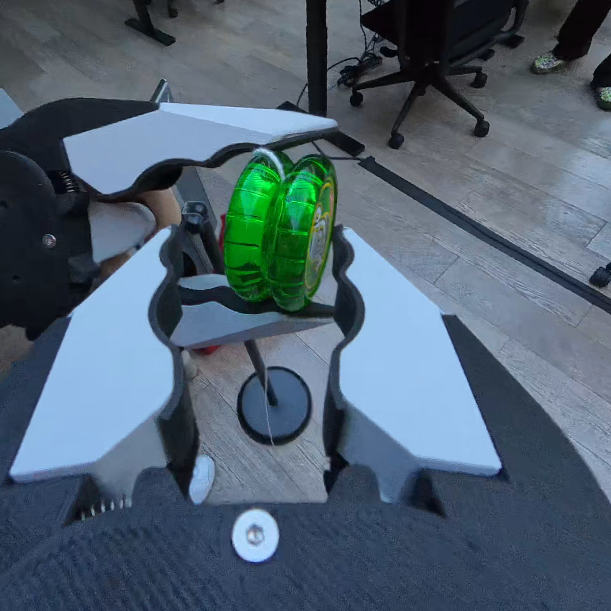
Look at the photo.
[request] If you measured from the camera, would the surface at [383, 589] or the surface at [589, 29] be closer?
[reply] surface at [383, 589]
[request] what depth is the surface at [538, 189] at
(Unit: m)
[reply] 1.71
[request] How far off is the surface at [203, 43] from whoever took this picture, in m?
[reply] 2.44
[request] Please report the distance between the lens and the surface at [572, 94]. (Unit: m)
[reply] 1.98
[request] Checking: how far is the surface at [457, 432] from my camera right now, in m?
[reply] 0.07
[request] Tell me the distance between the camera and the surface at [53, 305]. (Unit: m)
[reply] 0.15
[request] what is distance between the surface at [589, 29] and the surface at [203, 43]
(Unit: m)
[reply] 2.16
